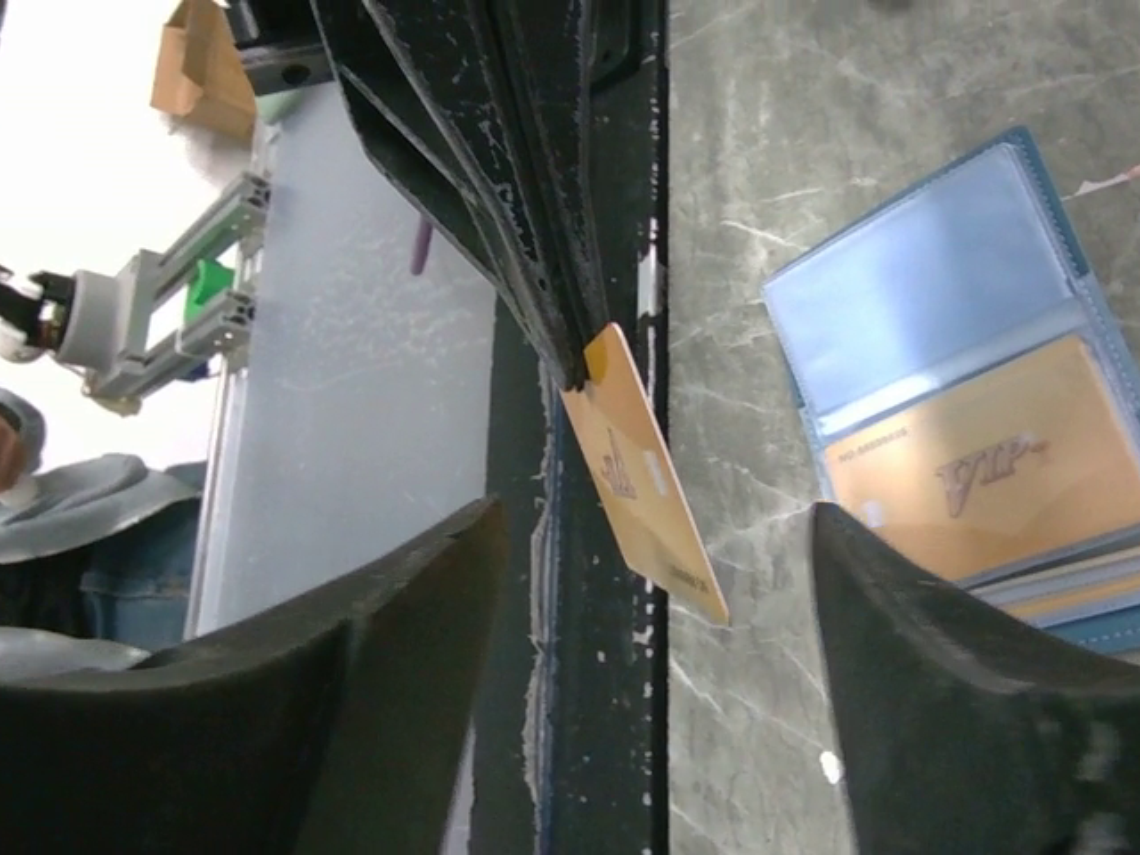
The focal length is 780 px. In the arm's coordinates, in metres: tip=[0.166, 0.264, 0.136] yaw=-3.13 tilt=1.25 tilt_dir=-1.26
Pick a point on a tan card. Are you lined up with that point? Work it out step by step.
Tan card: pixel (996, 476)
Where the gripper would land, going straight down: (933, 565)
Error right in the picture ≈ 0.027 m
Error up in the picture ≈ 0.023 m
Picture right, in the arm's axes = (cos(yaw), sin(yaw)) = (cos(-3.13), sin(-3.13)) = (-1.000, -0.012)
Picture up, in the arm's axes = (-sin(yaw), cos(yaw)) = (0.012, -1.000)
Move = error right × picture right + error up × picture up = 0.027 × (-1.000, -0.012) + 0.023 × (0.012, -1.000) = (-0.027, -0.023) m
New position = tip + move = (0.166, 0.264) + (-0.027, -0.023) = (0.139, 0.241) m
Length of the move = √((-0.027)² + (-0.023)²) = 0.035 m
Lined up (within 0.02 m)? 0.035 ≥ 0.02, so no
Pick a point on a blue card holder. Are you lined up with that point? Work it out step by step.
Blue card holder: pixel (948, 284)
Where the gripper would land, going straight down: (933, 565)
Error right in the picture ≈ 0.019 m
Error up in the picture ≈ 0.085 m
Picture right, in the arm's axes = (cos(yaw), sin(yaw)) = (cos(-3.13), sin(-3.13)) = (-1.000, -0.012)
Picture up, in the arm's axes = (-sin(yaw), cos(yaw)) = (0.012, -1.000)
Move = error right × picture right + error up × picture up = 0.019 × (-1.000, -0.012) + 0.085 × (0.012, -1.000) = (-0.018, -0.085) m
New position = tip + move = (0.166, 0.264) + (-0.018, -0.085) = (0.148, 0.179) m
Length of the move = √((-0.018)² + (-0.085)²) = 0.087 m
Lined up (within 0.02 m)? 0.087 ≥ 0.02, so no
